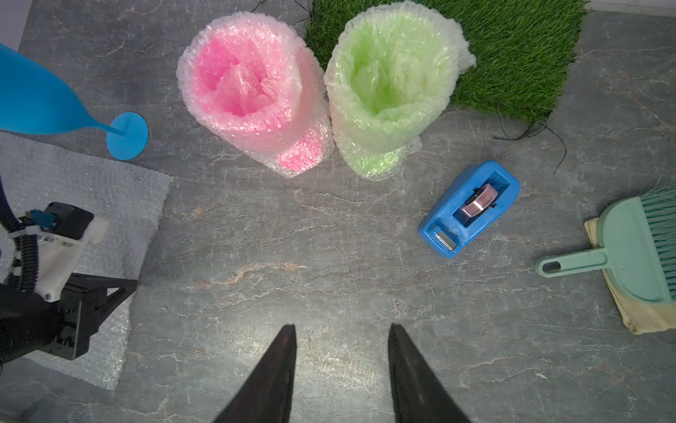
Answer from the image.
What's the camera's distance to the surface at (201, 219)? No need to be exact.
0.36m

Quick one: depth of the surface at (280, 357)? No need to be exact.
0.07m

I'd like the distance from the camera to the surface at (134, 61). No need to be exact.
0.40m

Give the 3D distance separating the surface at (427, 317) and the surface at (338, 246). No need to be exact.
0.15m

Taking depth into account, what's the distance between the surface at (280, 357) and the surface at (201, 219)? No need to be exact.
0.34m

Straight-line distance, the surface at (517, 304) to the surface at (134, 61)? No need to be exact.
0.68m

